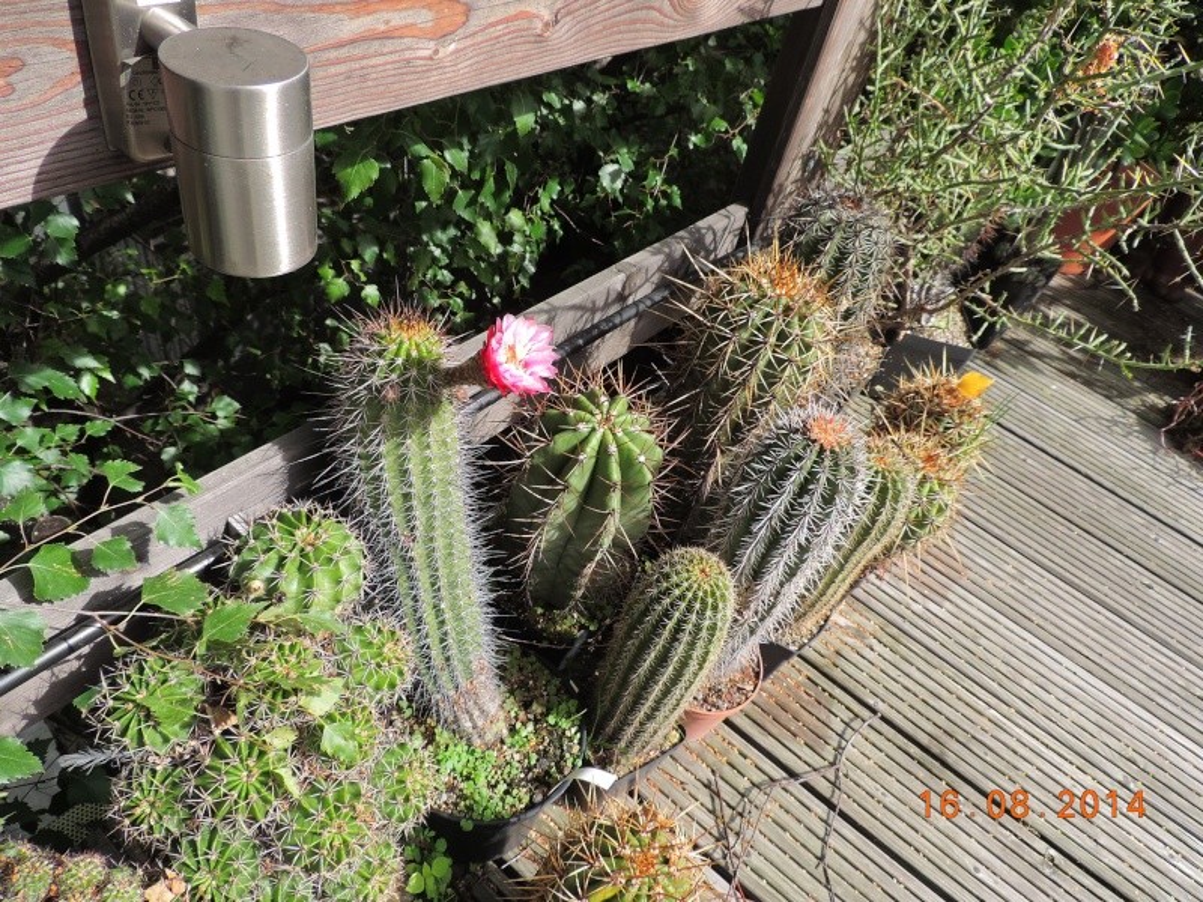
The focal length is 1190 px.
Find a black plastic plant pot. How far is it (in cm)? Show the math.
Position in the image: (489, 832)
Endpoints: (447, 844), (570, 783)
Span in the image = sqrt((570 - 447)^2 + (844 - 783)^2) = 137 px
True span: about 11.8 cm
Distance from the camera = focal length * true span / span in the image = 1190 * 11.8 / 137 = 102.5 cm
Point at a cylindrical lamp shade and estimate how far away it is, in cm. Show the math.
Position in the image: (242, 146)
Endpoints: (221, 29), (266, 275)
Span in the image = sqrt((266 - 221)^2 + (275 - 29)^2) = 250 px
True span: about 13.7 cm
Distance from the camera = focal length * true span / span in the image = 1190 * 13.7 / 250 = 65.2 cm
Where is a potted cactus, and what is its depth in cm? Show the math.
Position in the image: (582, 505)
Endpoints: (552, 644), (612, 379)
Span in the image = sqrt((612 - 552)^2 + (644 - 379)^2) = 272 px
True span: about 24.3 cm
Distance from the camera = focal length * true span / span in the image = 1190 * 24.3 / 272 = 106.3 cm
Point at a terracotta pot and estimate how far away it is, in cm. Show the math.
Position in the image: (1101, 220)
Endpoints: (1060, 271), (1151, 169)
Span in the image = sqrt((1151 - 1060)^2 + (271 - 169)^2) = 137 px
True span: about 19.9 cm
Distance from the camera = focal length * true span / span in the image = 1190 * 19.9 / 137 = 172.9 cm
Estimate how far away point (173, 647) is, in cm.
86.5
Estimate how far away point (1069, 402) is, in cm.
167.3
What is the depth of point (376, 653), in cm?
92.4
